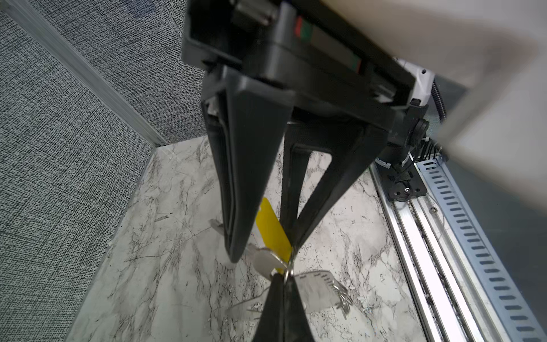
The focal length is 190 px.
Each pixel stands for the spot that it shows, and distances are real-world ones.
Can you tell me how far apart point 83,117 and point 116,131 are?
8.9cm

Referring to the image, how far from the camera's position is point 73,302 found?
0.46 m

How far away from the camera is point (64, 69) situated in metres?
0.53

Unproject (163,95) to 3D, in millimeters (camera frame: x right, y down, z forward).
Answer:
(-395, -253, 637)

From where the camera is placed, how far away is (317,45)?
0.197 ft

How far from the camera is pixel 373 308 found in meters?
0.30

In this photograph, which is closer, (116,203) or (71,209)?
(71,209)

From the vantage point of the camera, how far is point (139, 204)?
23.01 inches

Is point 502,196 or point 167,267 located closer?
point 502,196

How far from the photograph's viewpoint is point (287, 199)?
12.5 cm

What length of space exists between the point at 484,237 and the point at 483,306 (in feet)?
0.33

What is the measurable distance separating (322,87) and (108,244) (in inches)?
28.54

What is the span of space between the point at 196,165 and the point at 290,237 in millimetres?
564

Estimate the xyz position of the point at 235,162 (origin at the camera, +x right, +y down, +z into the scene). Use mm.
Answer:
(-16, -5, 68)

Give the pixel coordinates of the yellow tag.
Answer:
(271,228)

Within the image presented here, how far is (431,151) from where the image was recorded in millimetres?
416

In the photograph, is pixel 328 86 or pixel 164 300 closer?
pixel 328 86

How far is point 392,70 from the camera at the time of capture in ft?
0.27
